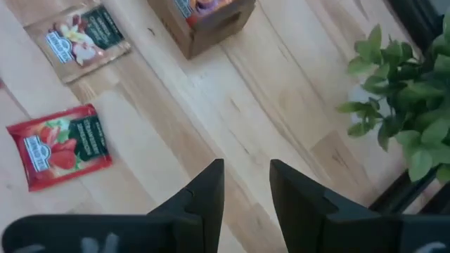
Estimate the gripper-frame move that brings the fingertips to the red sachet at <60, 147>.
17.2 centimeters to the left, 3.9 centimeters down, 10.4 centimeters forward.
